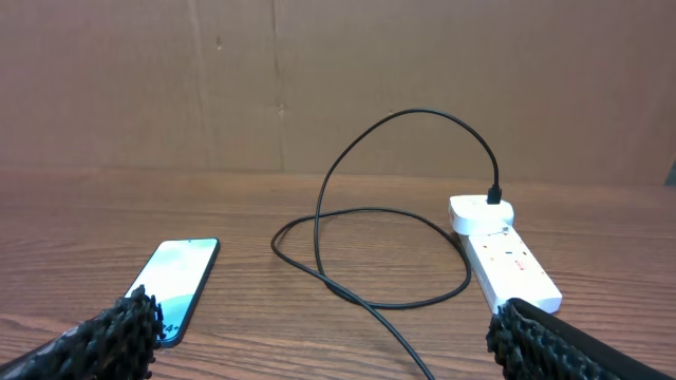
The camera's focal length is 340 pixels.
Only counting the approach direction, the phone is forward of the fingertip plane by 0.23 m.
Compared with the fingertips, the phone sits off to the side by 0.18 m left.
